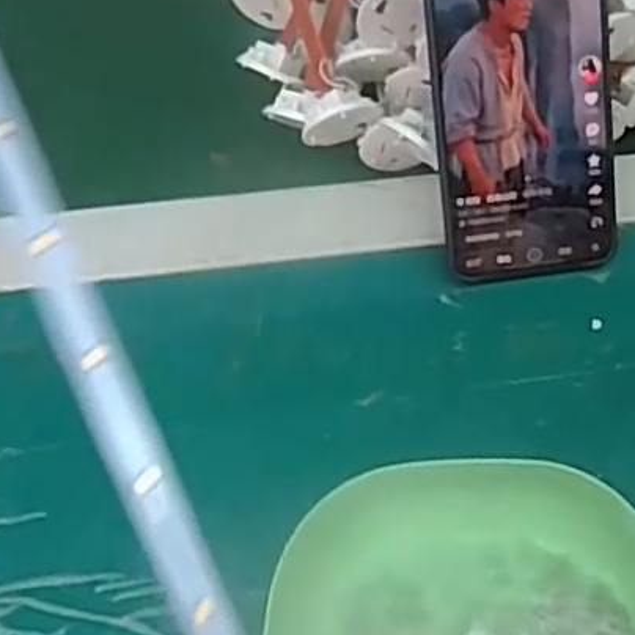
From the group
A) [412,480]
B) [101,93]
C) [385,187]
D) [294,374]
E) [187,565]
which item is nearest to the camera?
[187,565]

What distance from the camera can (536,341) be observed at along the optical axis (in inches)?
15.67

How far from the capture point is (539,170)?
38.9 centimetres

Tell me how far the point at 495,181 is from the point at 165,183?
6.62 inches

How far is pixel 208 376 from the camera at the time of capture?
40.1 cm

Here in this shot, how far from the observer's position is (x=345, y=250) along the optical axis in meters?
0.434

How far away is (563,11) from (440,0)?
0.052 metres

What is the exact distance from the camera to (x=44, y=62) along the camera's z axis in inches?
20.08

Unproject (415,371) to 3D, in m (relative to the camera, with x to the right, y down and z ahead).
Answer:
(0.043, 0.023, 0.400)

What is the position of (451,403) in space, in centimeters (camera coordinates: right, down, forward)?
(5.7, 3.6, 39.2)

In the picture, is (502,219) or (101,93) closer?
(502,219)

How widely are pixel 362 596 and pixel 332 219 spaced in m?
0.172

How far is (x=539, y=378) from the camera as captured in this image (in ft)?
1.277

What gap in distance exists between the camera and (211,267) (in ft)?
1.420

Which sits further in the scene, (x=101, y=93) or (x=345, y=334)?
(x=101, y=93)

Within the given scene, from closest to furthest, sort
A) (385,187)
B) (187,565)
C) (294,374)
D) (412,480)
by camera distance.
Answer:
(187,565)
(412,480)
(294,374)
(385,187)

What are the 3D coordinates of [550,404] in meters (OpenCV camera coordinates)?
(0.098, 0.037, 0.384)

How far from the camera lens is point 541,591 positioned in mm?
356

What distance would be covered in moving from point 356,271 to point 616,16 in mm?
165

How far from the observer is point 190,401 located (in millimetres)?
395

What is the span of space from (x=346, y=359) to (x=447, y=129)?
0.108 m

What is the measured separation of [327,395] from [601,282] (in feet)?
0.437

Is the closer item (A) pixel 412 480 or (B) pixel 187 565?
(B) pixel 187 565
